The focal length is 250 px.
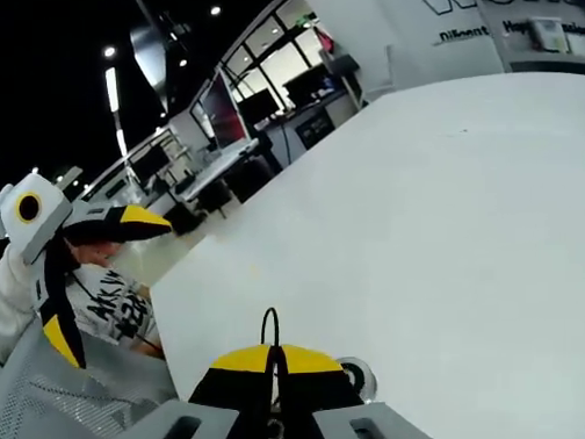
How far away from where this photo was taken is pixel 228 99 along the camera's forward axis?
61.1 cm

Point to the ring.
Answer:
[269,328]

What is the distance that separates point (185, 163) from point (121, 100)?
150.4 centimetres

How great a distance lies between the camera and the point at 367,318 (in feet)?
0.635

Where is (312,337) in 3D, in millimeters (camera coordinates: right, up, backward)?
(20, -107, -205)

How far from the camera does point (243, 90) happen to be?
3.511m

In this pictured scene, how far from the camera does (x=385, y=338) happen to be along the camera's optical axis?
16.9 cm

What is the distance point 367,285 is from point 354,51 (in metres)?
2.232

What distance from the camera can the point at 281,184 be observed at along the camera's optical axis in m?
0.597

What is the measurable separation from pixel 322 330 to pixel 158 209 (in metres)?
3.448

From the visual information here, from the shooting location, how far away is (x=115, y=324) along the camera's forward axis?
1.707 ft

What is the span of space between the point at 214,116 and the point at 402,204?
0.715 meters

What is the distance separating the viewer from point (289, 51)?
2714 millimetres

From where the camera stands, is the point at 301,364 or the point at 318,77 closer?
the point at 301,364

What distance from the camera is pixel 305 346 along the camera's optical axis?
20.0 centimetres

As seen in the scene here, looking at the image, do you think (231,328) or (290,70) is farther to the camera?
(290,70)

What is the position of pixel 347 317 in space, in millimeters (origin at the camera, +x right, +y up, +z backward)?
(50, -88, -205)

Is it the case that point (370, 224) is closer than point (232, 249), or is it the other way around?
point (370, 224)
